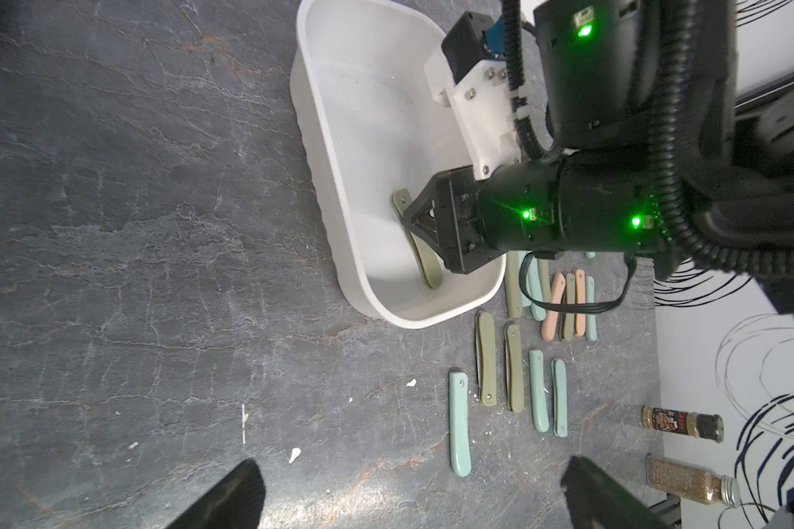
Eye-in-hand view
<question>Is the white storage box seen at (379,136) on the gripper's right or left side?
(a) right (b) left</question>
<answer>b</answer>
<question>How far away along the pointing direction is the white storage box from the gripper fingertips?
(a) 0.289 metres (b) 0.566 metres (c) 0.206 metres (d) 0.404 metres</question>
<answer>a</answer>
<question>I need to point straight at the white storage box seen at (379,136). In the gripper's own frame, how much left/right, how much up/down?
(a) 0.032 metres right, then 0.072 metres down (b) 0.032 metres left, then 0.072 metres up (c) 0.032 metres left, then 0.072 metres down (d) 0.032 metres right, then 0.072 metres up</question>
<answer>b</answer>
